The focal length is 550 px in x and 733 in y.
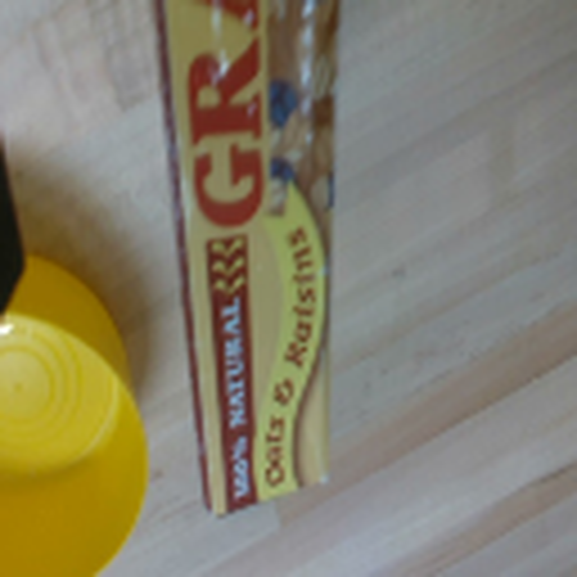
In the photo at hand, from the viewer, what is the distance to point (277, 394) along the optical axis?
0.145 metres

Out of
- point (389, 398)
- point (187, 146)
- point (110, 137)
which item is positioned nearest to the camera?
point (187, 146)

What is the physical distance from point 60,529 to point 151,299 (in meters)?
0.097

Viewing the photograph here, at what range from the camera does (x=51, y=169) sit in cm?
23.1

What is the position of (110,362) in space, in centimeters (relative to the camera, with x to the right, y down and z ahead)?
(-7.3, 2.3, 22.7)

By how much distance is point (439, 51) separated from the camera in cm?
25.1

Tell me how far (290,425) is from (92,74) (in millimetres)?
138

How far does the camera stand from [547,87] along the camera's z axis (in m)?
0.272

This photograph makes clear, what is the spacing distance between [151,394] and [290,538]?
0.130 meters

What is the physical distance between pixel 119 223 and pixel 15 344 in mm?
66

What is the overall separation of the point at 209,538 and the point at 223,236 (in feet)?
0.839

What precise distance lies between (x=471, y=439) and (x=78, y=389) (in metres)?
0.242

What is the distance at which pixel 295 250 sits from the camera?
0.128 m

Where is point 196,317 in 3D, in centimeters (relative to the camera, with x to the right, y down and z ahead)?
(-2.2, 0.5, 13.1)

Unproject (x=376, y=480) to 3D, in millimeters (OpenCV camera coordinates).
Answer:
(56, 93, 359)

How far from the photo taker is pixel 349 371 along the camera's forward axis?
1.036ft

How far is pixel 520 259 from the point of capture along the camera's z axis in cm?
31.2

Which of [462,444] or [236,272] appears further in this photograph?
[462,444]

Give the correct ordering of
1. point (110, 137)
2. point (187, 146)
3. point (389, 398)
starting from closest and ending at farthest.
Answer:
point (187, 146)
point (110, 137)
point (389, 398)

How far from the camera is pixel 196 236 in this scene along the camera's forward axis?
0.121 meters

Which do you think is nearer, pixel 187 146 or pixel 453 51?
pixel 187 146

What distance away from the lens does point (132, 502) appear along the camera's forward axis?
0.856 ft
